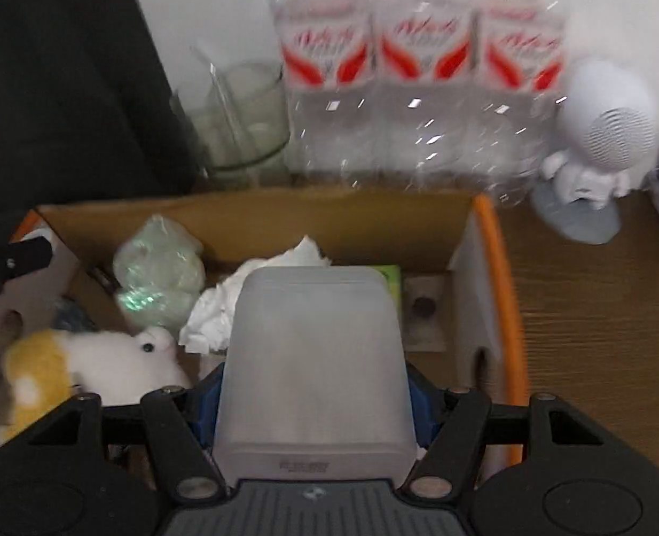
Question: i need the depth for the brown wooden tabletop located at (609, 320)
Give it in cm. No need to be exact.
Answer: 24

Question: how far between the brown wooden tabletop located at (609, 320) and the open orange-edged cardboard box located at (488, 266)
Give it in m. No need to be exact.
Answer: 0.13

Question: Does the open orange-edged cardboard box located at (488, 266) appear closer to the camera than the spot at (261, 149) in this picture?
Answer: yes

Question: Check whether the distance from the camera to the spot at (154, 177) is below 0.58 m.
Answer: yes

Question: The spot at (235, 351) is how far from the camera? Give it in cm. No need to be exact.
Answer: 11

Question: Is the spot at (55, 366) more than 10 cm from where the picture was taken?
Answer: yes

